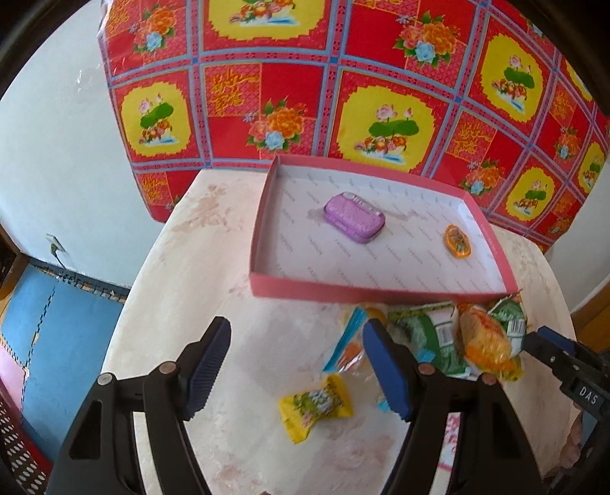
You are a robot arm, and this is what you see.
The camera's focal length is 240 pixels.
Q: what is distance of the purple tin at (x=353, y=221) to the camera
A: Estimated at 212 millimetres.
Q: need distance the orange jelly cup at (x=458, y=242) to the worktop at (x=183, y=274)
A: Roughly 279 millimetres.
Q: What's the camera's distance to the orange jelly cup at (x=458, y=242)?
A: Depth: 213 millimetres.
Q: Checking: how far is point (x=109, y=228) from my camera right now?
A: That's 409 millimetres.
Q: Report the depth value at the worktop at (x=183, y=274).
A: Around 181 millimetres.
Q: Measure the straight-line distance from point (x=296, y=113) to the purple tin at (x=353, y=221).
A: roughly 136 millimetres
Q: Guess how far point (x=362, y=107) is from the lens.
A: About 206 millimetres from the camera.
